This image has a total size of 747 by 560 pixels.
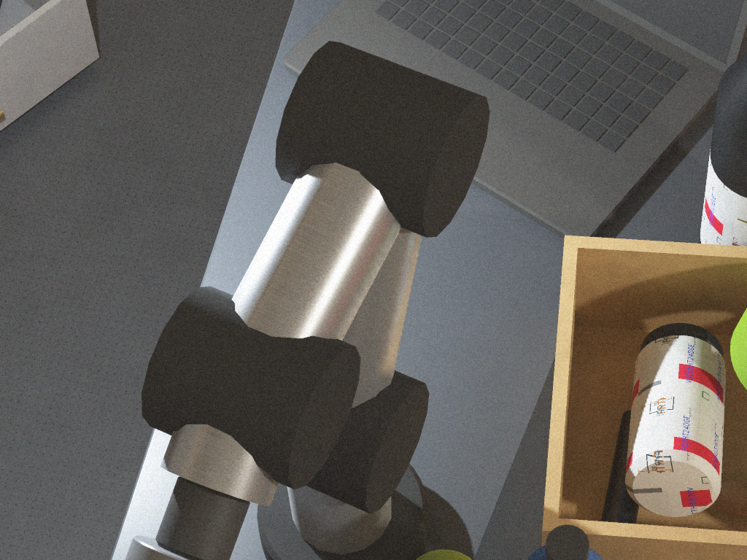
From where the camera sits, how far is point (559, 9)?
212.7cm

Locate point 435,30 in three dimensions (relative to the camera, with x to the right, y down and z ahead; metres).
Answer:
(0.056, -0.224, 2.120)

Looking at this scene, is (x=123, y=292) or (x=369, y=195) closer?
(x=369, y=195)

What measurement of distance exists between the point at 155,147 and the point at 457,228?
1.073m

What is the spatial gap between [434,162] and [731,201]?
0.403 meters

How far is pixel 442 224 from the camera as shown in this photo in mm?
1594

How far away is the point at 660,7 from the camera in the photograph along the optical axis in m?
2.086

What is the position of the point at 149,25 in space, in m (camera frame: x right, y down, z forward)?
(-0.297, -0.337, 3.134)

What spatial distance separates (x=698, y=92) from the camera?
6.789ft

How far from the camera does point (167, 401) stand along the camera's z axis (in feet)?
5.049

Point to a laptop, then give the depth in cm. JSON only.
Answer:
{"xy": [558, 86], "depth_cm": 207.9}

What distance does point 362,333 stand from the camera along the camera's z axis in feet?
5.354

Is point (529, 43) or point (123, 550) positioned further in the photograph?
point (529, 43)

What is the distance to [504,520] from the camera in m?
1.867

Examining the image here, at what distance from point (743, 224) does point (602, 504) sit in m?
0.248

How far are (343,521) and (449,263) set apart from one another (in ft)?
1.019

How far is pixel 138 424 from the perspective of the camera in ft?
9.210

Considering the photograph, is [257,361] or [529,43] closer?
[257,361]
